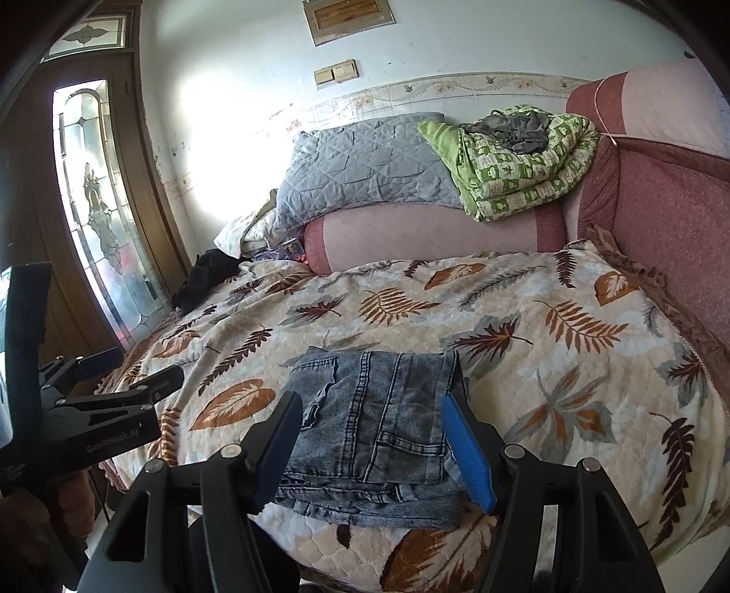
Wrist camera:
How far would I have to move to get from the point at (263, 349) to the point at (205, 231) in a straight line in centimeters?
110.9
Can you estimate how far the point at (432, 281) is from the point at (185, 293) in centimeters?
82.1
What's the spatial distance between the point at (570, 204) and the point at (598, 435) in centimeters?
67.2
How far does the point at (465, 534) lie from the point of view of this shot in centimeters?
19.2
